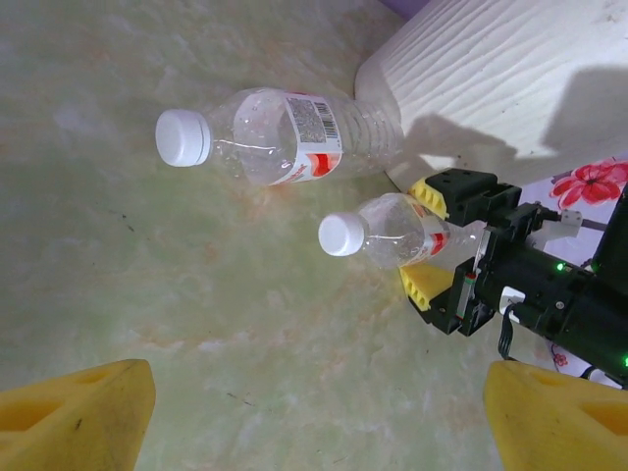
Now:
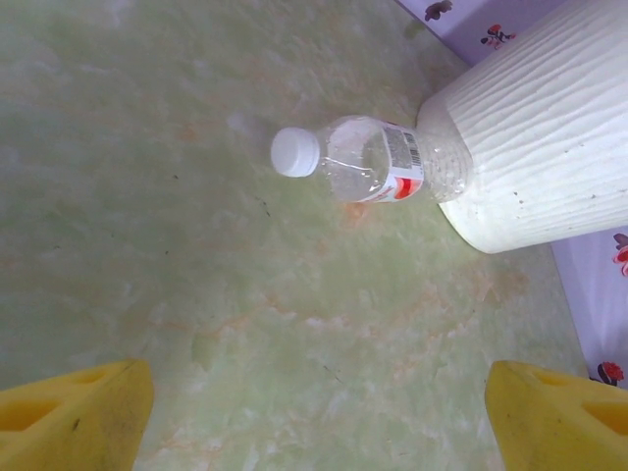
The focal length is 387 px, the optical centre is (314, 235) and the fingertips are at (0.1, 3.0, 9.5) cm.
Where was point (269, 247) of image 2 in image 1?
[136, 270]
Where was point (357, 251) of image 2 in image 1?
[260, 247]
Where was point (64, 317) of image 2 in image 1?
out of view
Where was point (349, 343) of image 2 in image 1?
[259, 358]
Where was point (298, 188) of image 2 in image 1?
[173, 187]
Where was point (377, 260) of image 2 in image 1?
[286, 251]
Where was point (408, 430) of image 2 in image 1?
[342, 432]
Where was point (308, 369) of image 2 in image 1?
[207, 403]
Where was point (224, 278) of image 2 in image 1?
[72, 325]
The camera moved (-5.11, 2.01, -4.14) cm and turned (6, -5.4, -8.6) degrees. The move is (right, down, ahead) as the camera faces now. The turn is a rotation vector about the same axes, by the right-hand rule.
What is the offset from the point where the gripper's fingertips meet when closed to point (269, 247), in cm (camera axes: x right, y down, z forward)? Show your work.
Match in image 1: (136, 270)
Lens distortion: small
With the camera's turn undone = (136, 270) rotated by (-6, 5.4, 8.6) degrees = (171, 285)
Parallax in x = 171 - 269 = -98 px
Pixels from centre = 171 - 314 = -143 px
Depth = (focal length × move right - pixels from centre × move ahead) / parallax = (387 × (-5.11) - (-143) × (-4.14)) / (-98) = (-1977.57 - 592.02) / (-98) = -2569.59 / (-98) = 26.2 cm
Right of the camera = (x - centre x) × depth / focal length = (269 - 314) × 26.2 / 387 = -3.0 cm
Down from the camera = (y - centre y) × depth / focal length = (247 - 235) × 26.2 / 387 = 0.8 cm
From the fingertips = (right, down, depth) - fingertips = (-3.0, 0.8, 26.2) - (0.1, 3.0, 9.5) = (-3.1, -2.2, 16.7) cm
Between the fingers? no
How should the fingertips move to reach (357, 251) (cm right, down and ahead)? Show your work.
Match in image 1: (260, 247)
Lens distortion: small
With the camera's turn undone = (260, 247) rotated by (-6, 5.4, 8.6) degrees = (292, 282)
Parallax in x = 292 - 357 = -65 px
Pixels from centre = 292 - 314 = -22 px
Depth = (focal length × move right - pixels from centre × move ahead) / parallax = (387 × (-5.11) - (-22) × (-4.14)) / (-65) = (-1977.57 - 91.08) / (-65) = -2068.65 / (-65) = 31.8 cm
Right of the camera = (x - centre x) × depth / focal length = (357 - 314) × 31.8 / 387 = 3.5 cm
Down from the camera = (y - centre y) × depth / focal length = (251 - 235) × 31.8 / 387 = 1.3 cm
From the fingertips = (right, down, depth) - fingertips = (3.5, 1.3, 31.8) - (0.1, 3.0, 9.5) = (3.4, -1.7, 22.3) cm
Between the fingers? no
